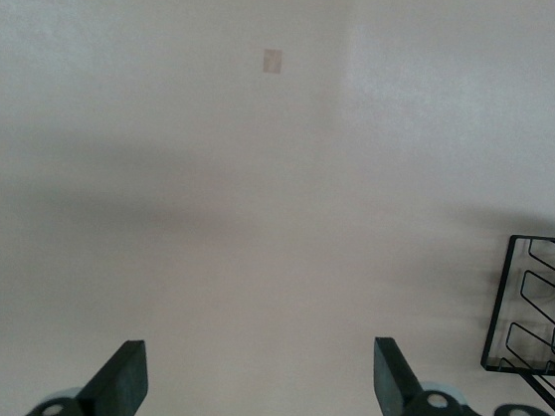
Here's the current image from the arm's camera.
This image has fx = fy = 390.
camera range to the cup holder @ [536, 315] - 596mm
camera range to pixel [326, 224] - 565mm
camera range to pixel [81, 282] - 587mm
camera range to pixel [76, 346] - 613mm
